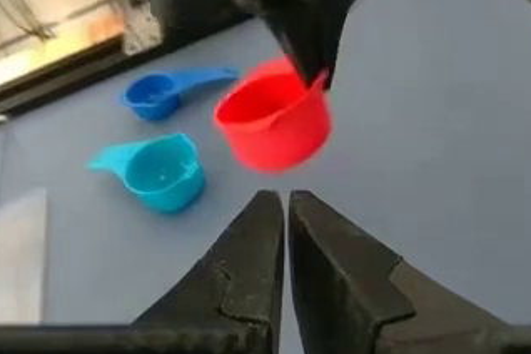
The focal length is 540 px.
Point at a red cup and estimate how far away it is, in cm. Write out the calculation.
Position in the image: (274, 122)
Edge pixels: (229, 144), (324, 87)
Span in the image = √((324 - 229)² + (144 - 87)²) = 111 px
Real span ≈ 7.0 cm
Depth = focal length × real span / span in the image = 540 × 7.0 / 111 = 34.1 cm
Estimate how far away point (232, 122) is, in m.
0.365
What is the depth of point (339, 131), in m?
0.523
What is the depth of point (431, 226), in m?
0.416
